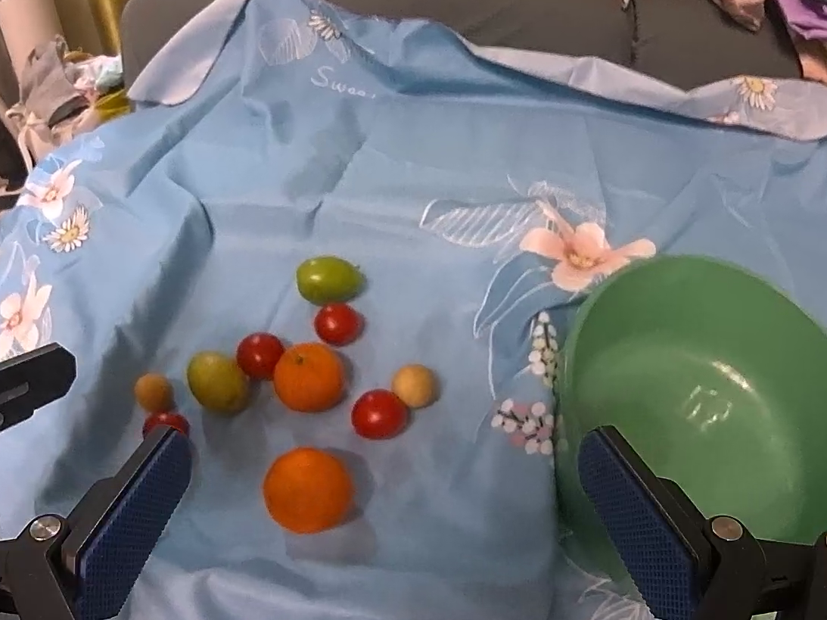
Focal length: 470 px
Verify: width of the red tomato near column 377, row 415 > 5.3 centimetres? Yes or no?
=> no
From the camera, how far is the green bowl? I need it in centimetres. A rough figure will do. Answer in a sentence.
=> The green bowl sits about 24 centimetres away.
